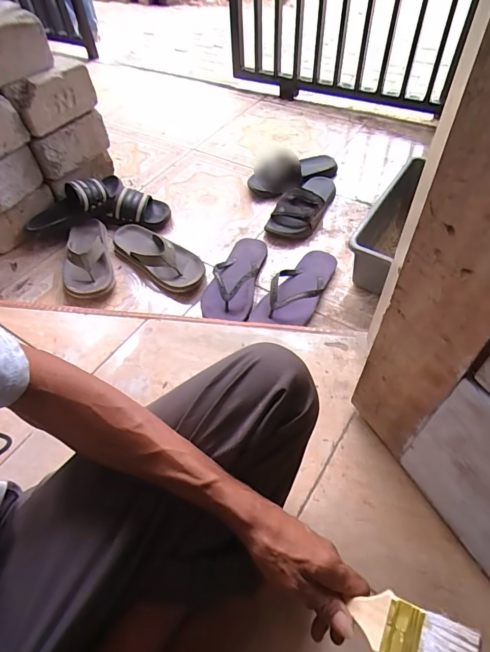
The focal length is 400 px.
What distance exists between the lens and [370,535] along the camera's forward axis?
0.509m

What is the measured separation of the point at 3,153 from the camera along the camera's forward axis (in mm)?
895

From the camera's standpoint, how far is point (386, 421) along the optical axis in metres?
0.534

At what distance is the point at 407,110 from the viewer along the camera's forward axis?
129.8 cm

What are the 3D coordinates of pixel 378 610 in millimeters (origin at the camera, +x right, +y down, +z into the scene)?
(111, 238, 331)

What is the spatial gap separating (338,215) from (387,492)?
72.0cm

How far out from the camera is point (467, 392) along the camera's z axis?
0.381m

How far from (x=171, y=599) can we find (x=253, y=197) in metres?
0.956

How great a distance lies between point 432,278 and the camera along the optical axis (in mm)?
366

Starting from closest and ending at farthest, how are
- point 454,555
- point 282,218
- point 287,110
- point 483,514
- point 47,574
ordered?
point 47,574, point 483,514, point 454,555, point 282,218, point 287,110

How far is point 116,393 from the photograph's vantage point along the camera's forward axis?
39.1 cm

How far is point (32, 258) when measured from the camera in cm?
99.7

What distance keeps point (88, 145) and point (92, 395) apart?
94.4 cm

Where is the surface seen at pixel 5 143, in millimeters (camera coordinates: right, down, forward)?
(-533, -406, 882)

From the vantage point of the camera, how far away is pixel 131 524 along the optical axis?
37.0 cm

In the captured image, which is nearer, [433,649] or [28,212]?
[433,649]

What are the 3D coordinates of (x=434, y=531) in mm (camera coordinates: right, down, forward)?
(242, 263, 506)

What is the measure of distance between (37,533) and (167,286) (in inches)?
22.46

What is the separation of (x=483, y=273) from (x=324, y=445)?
35.1cm

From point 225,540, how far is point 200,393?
144mm

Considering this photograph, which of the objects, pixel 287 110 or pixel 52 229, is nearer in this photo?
pixel 52 229

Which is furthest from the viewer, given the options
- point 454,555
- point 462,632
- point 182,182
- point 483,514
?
point 182,182
